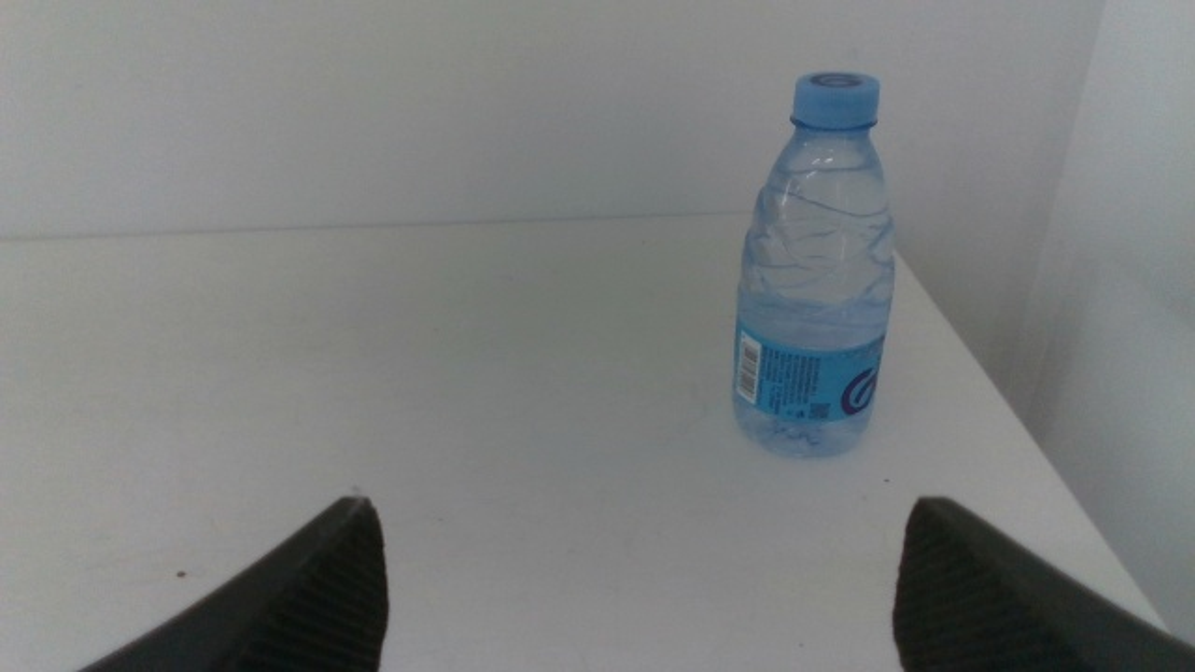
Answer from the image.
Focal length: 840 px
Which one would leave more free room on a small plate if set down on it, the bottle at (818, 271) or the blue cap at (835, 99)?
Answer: The blue cap.
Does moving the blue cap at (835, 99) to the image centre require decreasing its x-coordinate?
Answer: Yes.
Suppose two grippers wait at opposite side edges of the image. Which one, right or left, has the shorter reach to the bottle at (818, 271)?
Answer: Right.
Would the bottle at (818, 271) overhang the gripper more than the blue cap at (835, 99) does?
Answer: Yes.
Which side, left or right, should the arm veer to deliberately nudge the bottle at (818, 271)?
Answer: Right.
